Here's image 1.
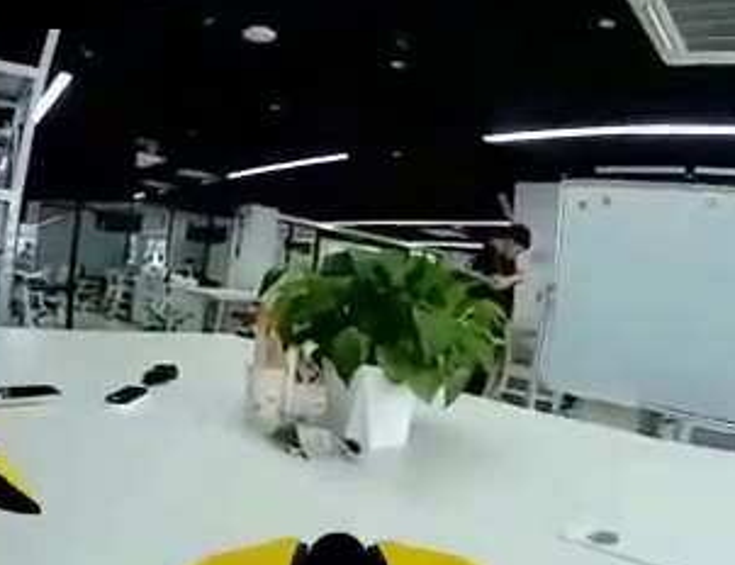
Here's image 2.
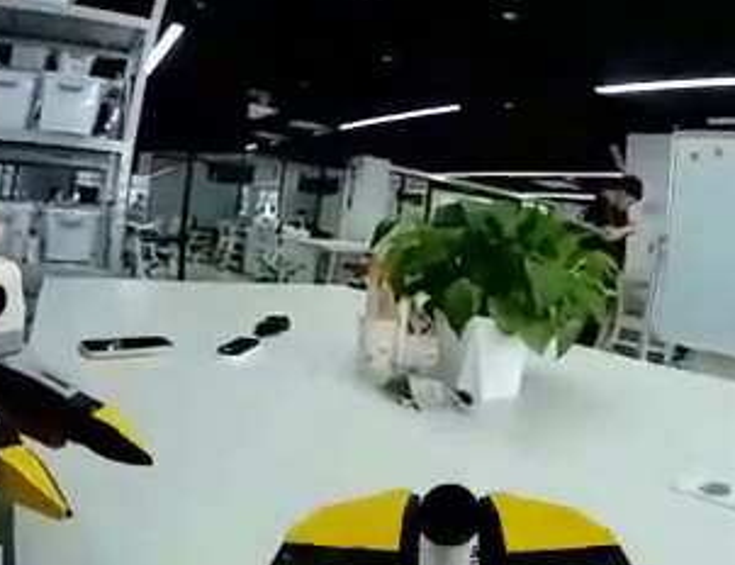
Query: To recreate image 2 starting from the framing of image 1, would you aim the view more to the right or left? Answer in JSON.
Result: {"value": "left"}
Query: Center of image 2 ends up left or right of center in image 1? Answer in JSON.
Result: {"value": "left"}
